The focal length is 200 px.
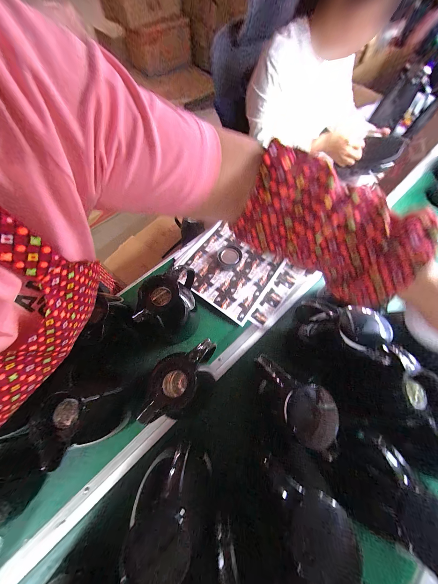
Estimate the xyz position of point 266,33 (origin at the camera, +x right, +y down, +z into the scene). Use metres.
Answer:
(0.098, -0.534, 0.403)

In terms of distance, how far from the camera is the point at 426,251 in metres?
0.180

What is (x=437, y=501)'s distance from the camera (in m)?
0.261

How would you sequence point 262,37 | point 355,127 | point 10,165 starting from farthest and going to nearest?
point 355,127
point 262,37
point 10,165

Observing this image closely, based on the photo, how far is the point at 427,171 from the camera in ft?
2.476

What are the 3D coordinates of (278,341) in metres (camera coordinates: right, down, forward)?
(0.150, 0.122, 0.489)

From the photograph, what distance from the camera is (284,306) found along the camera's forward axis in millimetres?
541

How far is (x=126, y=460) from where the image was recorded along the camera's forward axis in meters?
0.404

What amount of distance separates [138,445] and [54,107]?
0.535 meters

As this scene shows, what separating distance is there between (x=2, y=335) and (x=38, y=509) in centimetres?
44.2

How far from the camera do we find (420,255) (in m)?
0.180

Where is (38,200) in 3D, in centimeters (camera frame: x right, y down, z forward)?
(-13.3, -6.8, 14.6)

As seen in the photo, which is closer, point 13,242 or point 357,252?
point 13,242

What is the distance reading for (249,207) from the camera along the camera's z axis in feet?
0.723

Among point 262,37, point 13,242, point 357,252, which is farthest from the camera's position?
point 262,37

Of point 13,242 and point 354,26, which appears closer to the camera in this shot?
point 13,242

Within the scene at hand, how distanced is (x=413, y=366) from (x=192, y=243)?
0.559 metres

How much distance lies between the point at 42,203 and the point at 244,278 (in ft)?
1.509

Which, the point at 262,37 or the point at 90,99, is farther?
the point at 262,37

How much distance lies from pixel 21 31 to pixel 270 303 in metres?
0.542

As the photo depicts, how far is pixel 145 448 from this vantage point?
416 millimetres

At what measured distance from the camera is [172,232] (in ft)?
3.211

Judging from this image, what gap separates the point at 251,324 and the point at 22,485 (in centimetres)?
56.3
